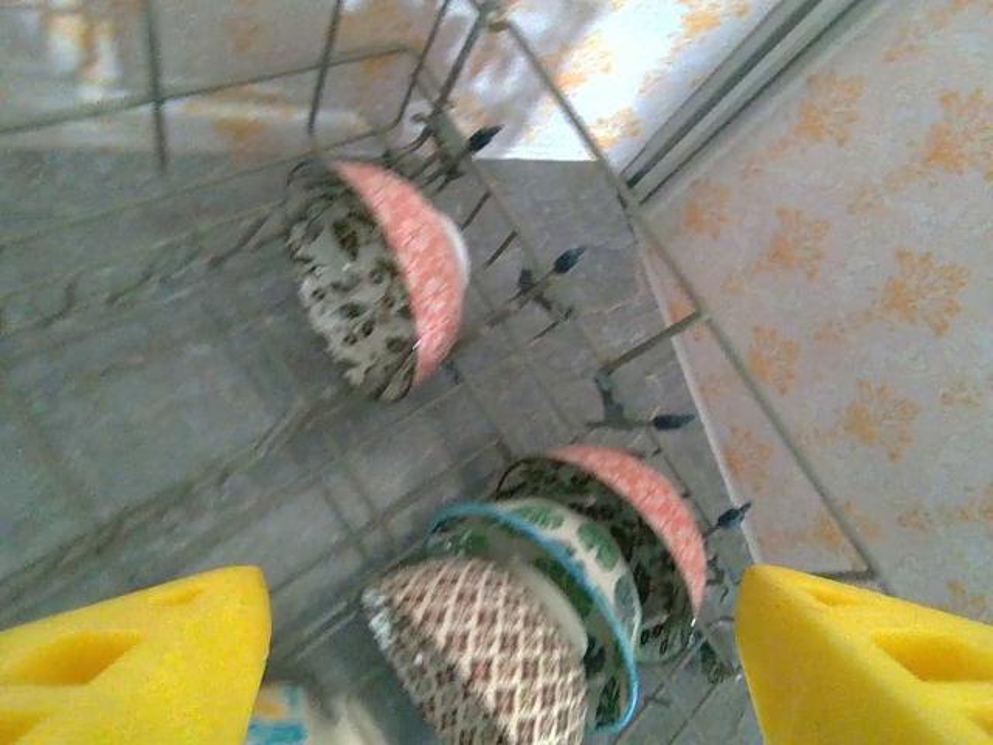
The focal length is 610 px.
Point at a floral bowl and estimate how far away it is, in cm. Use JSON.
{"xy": [380, 259], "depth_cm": 33.3}
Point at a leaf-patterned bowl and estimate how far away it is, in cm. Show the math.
Location: (563, 544)
Edges: (480, 503), (635, 670)
Apparent span = sqrt((635 - 480)**2 + (670 - 503)**2) = 228 px
Physical span ~ 9.2 cm
Distance = focal length * physical span / apparent span = 610 * 9.2 / 228 = 24.6 cm
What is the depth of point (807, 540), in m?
0.485
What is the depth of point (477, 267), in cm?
44.1
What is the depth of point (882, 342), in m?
0.413
